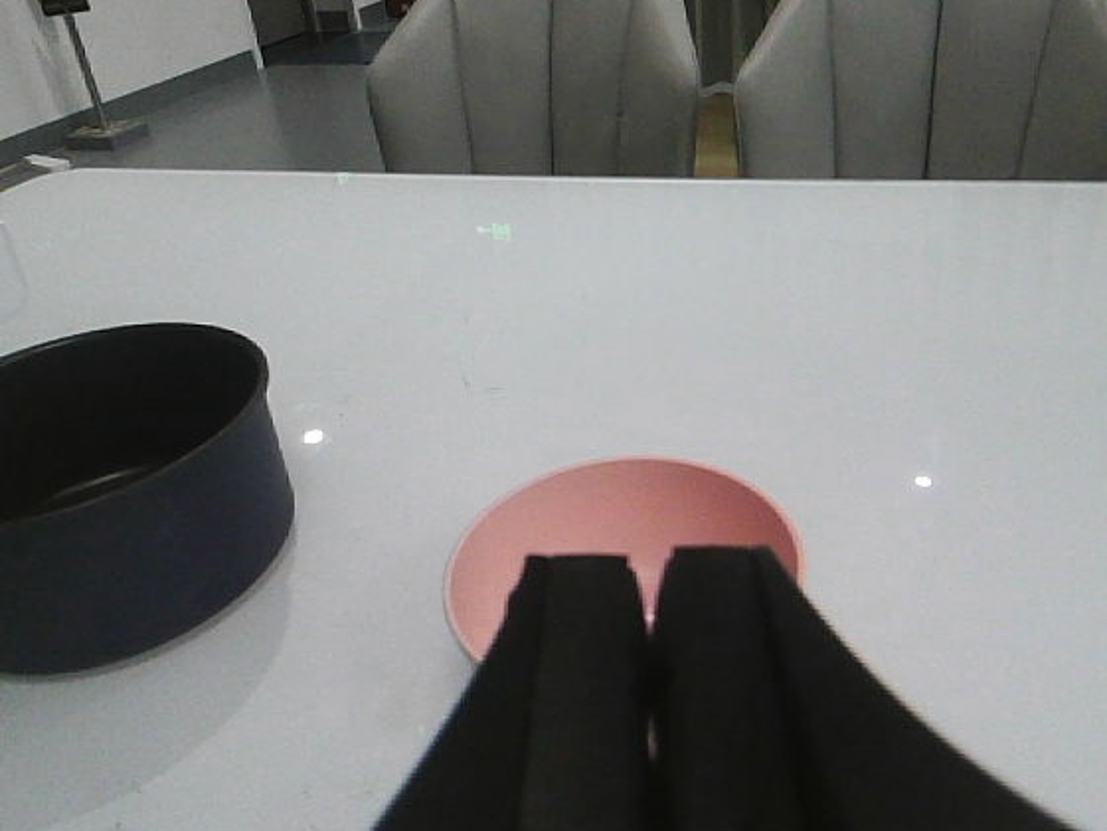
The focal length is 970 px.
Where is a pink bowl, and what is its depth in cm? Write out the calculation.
Location: (639, 509)
Edge pixels: (446, 580), (776, 508)
Apparent span = √((776 − 446)² + (580 − 508)²) = 338 px
Actual span ≈ 13.6 cm
Depth = focal length × actual span / apparent span = 970 × 13.6 / 338 = 39.0 cm
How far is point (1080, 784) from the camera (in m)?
0.341
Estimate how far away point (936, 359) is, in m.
0.599
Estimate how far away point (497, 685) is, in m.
0.090
